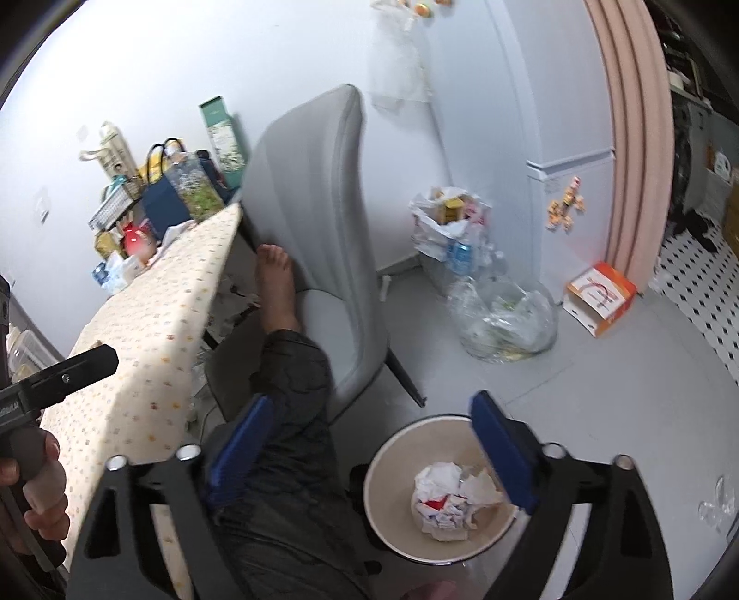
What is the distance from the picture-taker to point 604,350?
0.743m

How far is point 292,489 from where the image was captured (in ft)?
0.897

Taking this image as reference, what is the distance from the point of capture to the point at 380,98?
81.2cm

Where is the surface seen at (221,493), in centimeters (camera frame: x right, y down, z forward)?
(-4.2, 5.0, 6.1)

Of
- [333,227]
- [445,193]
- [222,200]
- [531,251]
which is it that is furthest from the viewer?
[445,193]

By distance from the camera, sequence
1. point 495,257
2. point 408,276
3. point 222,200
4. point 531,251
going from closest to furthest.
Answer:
point 222,200 < point 531,251 < point 495,257 < point 408,276

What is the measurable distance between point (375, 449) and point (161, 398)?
2.408ft

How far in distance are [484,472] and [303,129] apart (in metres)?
0.811

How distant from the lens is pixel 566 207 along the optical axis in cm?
65.3

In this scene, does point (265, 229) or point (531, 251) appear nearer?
point (265, 229)

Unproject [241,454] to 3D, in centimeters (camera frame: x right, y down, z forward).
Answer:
(-4.2, 4.5, 7.9)

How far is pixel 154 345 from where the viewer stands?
245 mm

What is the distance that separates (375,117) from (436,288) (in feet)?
2.499

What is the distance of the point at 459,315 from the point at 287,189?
24.92 inches

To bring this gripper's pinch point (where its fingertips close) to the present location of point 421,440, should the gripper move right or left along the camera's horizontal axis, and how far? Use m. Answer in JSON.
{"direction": "right", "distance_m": 0.090}

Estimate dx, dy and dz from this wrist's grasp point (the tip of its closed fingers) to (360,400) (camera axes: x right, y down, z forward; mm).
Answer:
(-31, 256, 834)

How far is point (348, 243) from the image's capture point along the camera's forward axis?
0.393 m

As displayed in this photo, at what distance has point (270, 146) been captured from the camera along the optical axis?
570 mm

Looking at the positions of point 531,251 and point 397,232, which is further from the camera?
point 397,232

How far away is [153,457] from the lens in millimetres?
164

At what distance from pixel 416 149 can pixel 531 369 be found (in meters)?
0.929

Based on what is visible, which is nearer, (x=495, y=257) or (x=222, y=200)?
(x=222, y=200)

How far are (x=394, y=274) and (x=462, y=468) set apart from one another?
3.274ft

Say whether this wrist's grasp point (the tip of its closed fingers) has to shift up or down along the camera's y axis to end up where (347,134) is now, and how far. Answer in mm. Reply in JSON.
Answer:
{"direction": "up", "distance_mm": 294}

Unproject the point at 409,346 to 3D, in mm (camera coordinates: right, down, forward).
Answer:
(153, 114, 1067)

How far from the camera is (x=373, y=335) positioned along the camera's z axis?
20.34 inches

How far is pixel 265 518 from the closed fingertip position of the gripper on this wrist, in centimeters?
22.4
